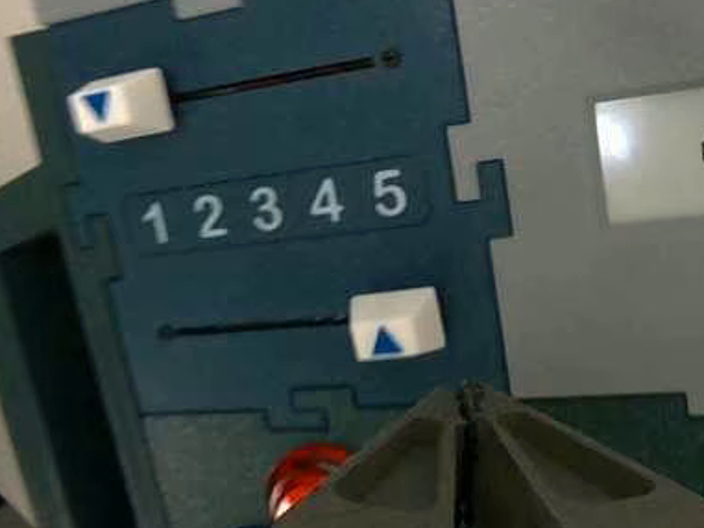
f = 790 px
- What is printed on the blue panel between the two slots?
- The numbers 1 to 5 are printed on the panel between the two slots.
- Is it more than 90 mm from the camera to the spot at pixel column 233, row 294? (Y/N)
- Y
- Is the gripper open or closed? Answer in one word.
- Closed
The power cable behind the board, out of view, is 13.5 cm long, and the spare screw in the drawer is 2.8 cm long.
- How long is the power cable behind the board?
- The power cable behind the board is 13.5 cm long.
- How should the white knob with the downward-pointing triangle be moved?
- Grip it gently by its sides and slide it along its slot without pulling it away from the panel.
